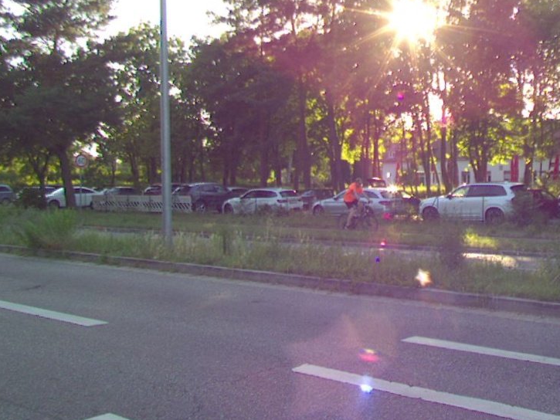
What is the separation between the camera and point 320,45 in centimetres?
4728

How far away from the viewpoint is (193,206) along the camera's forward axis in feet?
134

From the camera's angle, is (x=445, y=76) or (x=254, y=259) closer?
(x=254, y=259)

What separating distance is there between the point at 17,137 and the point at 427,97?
23.5 meters

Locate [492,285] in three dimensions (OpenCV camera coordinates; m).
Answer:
(2.49, 0.87, 8.85)

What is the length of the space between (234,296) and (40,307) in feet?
7.56

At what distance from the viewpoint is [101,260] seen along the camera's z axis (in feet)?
47.2

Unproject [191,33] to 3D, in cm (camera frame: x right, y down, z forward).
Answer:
(-627, -1234, 5623)

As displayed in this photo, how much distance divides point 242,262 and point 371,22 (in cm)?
4124

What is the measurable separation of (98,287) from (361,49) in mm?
37741

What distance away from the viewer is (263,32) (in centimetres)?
4970

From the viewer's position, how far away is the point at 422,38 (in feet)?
156

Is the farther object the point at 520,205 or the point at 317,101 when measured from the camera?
the point at 317,101

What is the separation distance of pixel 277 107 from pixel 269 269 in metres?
38.9

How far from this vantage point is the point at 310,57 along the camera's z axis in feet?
160

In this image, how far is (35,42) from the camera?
4095cm

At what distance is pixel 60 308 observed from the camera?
376 inches

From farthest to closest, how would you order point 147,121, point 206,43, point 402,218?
point 147,121, point 206,43, point 402,218

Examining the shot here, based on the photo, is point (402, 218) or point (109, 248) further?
point (402, 218)

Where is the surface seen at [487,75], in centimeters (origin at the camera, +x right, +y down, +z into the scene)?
(1182, -745, 4247)

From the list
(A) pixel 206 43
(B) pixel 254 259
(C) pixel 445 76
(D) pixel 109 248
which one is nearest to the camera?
(B) pixel 254 259

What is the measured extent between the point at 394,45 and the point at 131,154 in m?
33.0

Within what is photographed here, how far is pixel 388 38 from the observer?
44714mm
